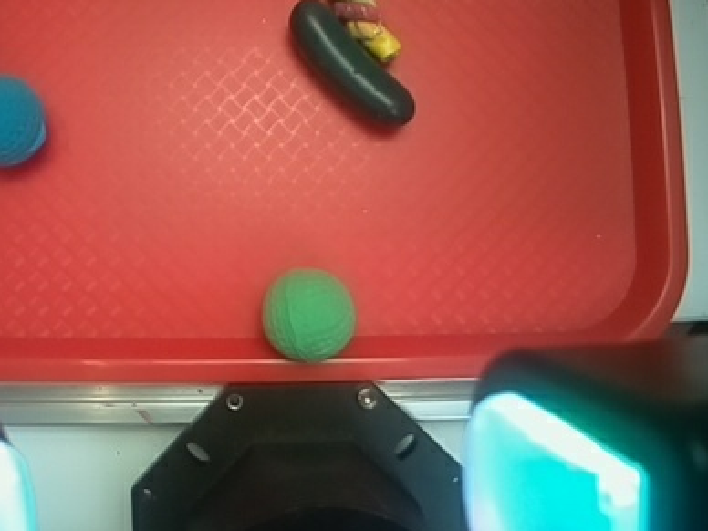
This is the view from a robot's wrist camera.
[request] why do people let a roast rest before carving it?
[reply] resting helps the meat hold onto its juices when it's cut.
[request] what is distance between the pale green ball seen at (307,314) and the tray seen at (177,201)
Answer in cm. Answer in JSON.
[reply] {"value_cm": 8}
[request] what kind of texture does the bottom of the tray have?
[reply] it has a raised woven, criss-cross pattern.
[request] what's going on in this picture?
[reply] a red tray seen from above holds a blue ball, a green ball, a dark green cucumber-like object and a small yellow and reddish item, with black gripper parts along the bottom edge.
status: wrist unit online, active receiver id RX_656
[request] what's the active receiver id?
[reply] the active receiver id is RX_656.
